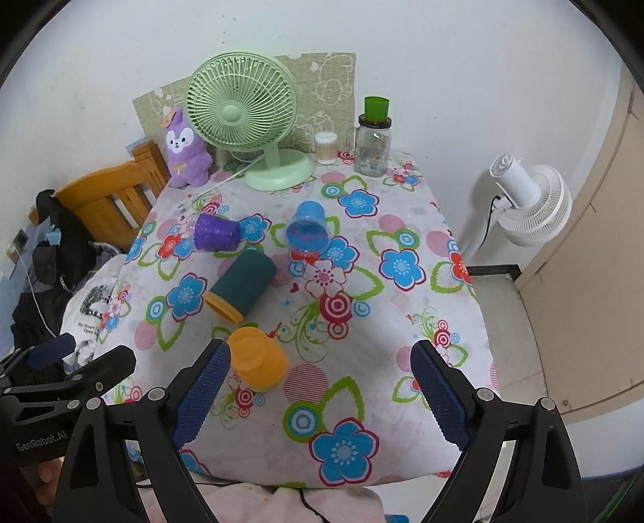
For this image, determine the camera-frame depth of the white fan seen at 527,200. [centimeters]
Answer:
50.9 cm
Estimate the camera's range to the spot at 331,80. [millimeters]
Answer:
463 mm
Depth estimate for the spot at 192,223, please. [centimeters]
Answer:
49.6 cm
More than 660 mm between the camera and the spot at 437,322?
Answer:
no
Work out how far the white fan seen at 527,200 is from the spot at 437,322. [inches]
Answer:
21.3 in
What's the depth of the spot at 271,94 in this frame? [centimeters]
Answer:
31.9 cm
